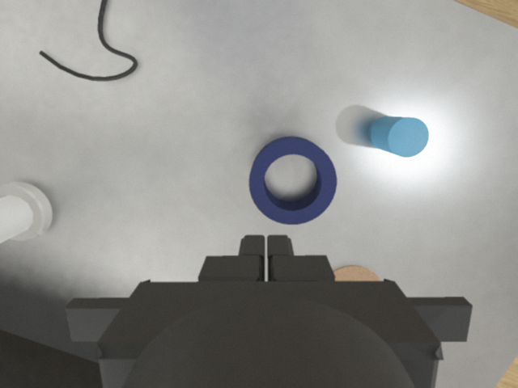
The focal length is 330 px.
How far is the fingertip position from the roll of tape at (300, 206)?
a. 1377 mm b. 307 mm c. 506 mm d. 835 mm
b

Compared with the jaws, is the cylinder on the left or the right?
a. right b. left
a

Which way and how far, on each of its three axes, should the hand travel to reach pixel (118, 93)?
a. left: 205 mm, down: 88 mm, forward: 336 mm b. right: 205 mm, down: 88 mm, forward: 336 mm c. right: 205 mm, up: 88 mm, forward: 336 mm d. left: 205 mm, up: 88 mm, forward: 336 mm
d

